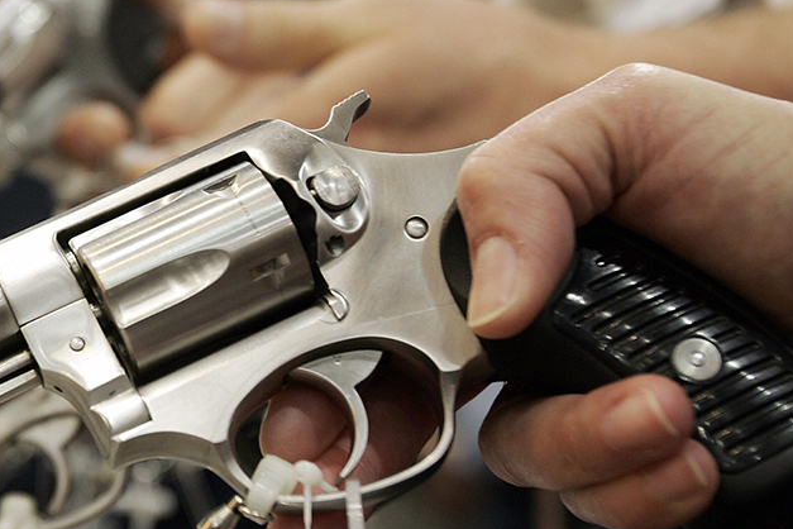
**Next, the distance between the revolver cylinder seen at column 196, row 266 and the black rubber grip seen at column 691, row 348.
1. 9 centimeters
2. 17 centimeters**
1

**Next, the distance between the spot at column 650, row 87 and the spot at column 713, row 103. Roughly is fine.**
1 centimeter

**Next, the distance between the spot at column 407, row 205 and the spot at column 407, row 39.
1. 6 centimeters
2. 9 centimeters**
2

**Find the depth of the revolver cylinder seen at column 196, row 266.
1. 26 centimeters
2. 49 centimeters**
1

**Depth of the black rubber grip seen at column 691, row 348 from the viewer?
1. 104 centimeters
2. 11 centimeters
3. 49 centimeters
4. 23 centimeters**
4

**Depth estimate for the spot at column 650, row 87, please.
1. 24 centimeters
2. 37 centimeters**
1

